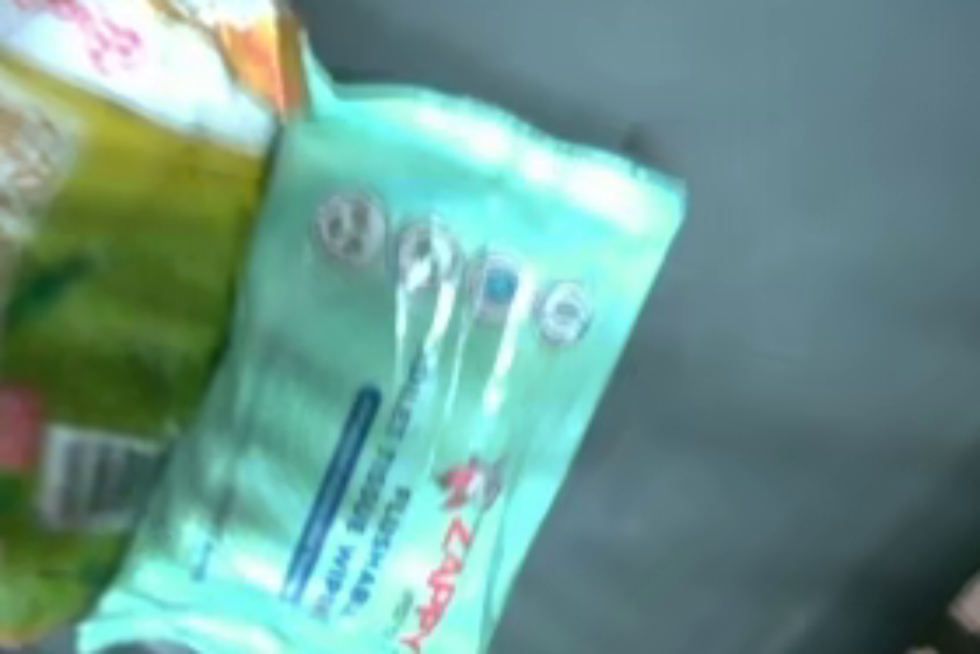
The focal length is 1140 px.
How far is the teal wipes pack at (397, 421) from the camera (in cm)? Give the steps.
True size ~ 7.3 cm
Endpoints: (227, 350), (557, 488)
Size in pixels = sqrt((557 - 227)**2 + (488 - 350)**2) = 358 px
Distance from the camera = focal length * true size / size in pixels = 1140 * 7.3 / 358 = 23.2 cm
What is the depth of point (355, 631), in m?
0.236
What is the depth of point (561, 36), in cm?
23.4
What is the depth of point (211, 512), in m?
0.223
